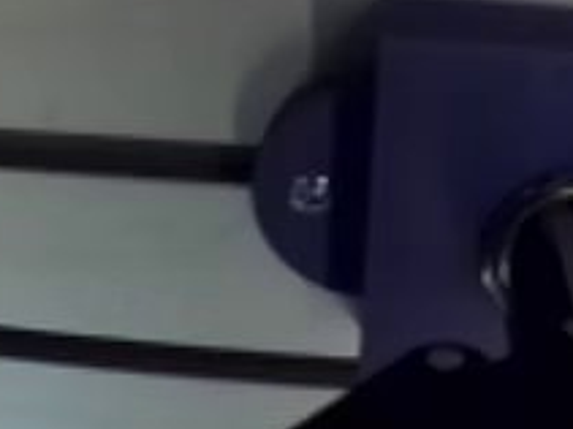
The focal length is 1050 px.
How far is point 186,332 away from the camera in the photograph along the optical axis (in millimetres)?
228

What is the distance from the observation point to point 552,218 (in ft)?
0.56

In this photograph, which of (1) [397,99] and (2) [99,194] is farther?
(2) [99,194]

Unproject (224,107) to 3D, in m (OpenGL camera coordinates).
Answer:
(-0.012, 0.021, -0.200)

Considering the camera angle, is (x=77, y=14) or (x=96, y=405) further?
(x=96, y=405)

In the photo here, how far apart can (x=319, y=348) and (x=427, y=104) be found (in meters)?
0.08

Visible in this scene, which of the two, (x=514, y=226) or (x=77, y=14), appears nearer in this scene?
(x=514, y=226)

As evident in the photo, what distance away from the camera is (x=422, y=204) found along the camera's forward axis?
0.18m

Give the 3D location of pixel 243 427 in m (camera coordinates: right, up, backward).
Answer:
(-0.011, -0.050, -0.240)

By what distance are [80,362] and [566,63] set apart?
0.437ft

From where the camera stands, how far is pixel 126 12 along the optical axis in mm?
193

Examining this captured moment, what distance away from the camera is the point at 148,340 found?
239 millimetres

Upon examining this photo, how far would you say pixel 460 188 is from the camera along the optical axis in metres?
0.18

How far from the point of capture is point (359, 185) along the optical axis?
19.4 cm

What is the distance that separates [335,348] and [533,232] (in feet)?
0.22

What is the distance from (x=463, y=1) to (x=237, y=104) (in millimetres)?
48

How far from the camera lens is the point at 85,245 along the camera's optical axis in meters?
0.22
